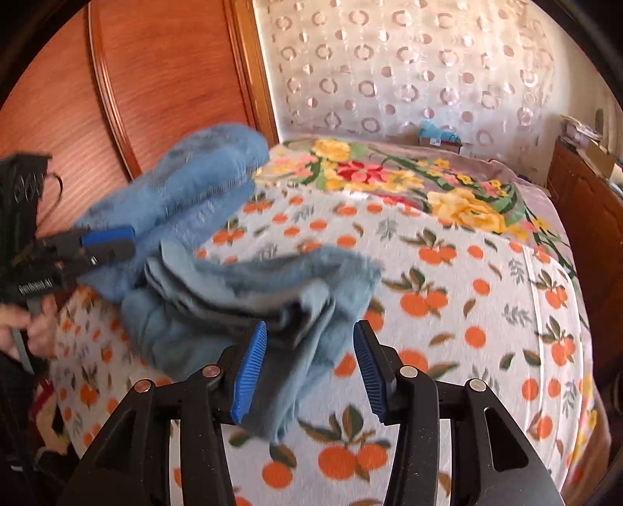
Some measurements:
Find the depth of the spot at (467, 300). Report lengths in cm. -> 18.1
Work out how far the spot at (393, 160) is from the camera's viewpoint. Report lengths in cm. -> 96.4
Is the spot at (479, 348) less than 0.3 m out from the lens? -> Yes.
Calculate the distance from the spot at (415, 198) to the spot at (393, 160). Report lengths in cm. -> 31.9
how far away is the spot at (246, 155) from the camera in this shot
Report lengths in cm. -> 29.4
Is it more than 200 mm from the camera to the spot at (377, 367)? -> No.
